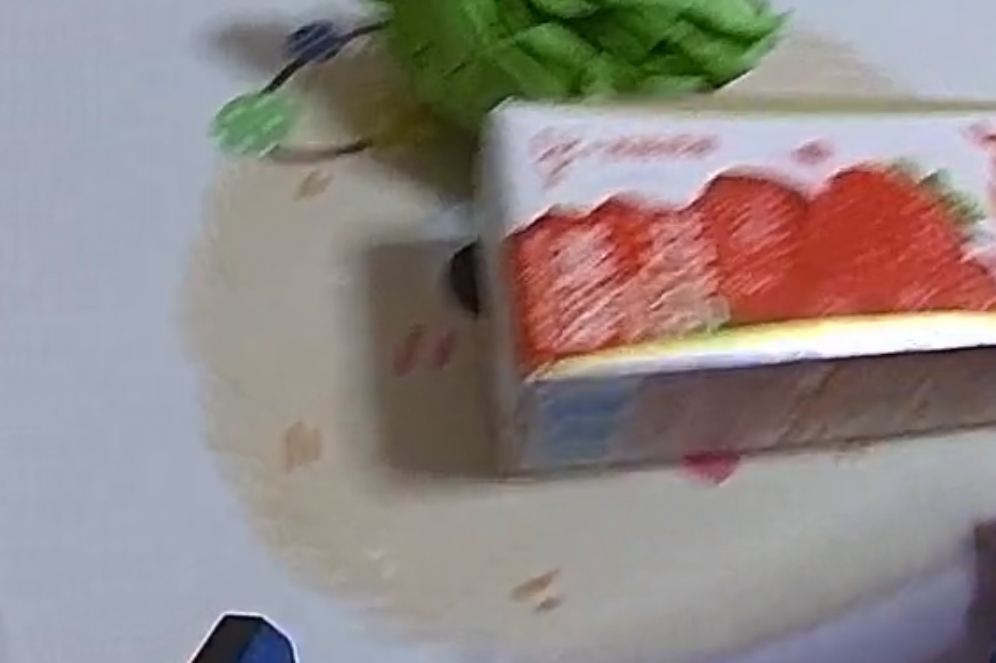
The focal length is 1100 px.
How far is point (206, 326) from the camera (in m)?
0.186
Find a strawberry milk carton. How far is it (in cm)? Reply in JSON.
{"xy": [703, 280], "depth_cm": 15.6}
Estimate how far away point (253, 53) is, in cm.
22.0
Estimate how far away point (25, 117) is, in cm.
20.4
